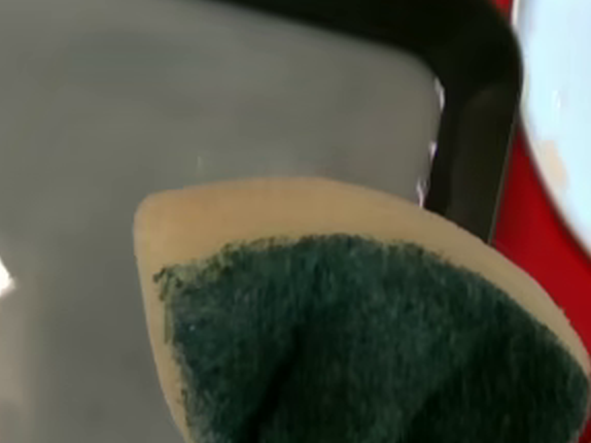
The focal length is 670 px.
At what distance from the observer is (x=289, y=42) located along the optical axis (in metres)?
0.210

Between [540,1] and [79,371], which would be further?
[540,1]

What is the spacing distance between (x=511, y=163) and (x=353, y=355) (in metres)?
0.163

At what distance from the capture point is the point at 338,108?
8.28 inches

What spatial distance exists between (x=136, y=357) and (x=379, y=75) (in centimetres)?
11.4

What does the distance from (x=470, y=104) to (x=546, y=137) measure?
1.28 inches

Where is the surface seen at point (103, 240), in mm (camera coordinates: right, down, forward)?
(-56, 6, 199)

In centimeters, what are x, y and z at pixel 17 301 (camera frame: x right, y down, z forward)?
(-7.9, 2.3, 19.4)

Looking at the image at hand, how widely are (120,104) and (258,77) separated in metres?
0.042

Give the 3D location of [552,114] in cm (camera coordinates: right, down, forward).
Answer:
(8.4, -3.5, 21.6)

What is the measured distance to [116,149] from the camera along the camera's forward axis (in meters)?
0.201

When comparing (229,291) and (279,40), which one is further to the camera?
(279,40)

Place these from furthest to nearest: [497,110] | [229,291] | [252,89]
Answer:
[252,89], [497,110], [229,291]

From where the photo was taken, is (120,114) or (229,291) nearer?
(229,291)

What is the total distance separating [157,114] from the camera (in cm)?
20.3

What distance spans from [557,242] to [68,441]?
0.164m

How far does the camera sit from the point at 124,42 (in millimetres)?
204

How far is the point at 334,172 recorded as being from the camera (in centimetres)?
20.8

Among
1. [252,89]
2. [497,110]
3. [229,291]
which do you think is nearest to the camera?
[229,291]

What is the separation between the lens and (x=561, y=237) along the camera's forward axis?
0.216m

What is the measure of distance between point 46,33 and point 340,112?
89 mm

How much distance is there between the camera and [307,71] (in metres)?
0.210

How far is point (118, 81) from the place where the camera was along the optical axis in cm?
20.3
